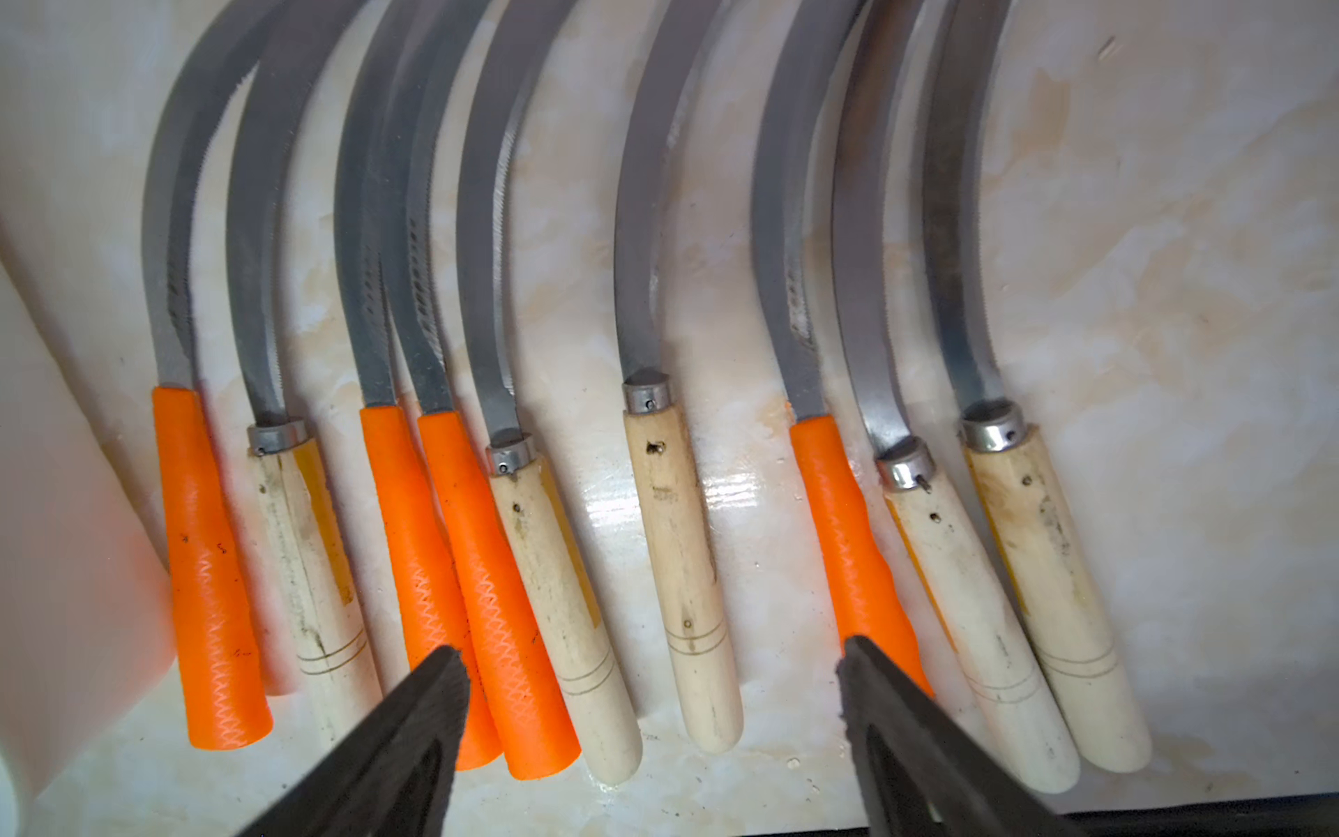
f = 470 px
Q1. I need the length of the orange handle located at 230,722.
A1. Approximately 14.2 cm.

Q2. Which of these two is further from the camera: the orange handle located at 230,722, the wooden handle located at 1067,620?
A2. The orange handle.

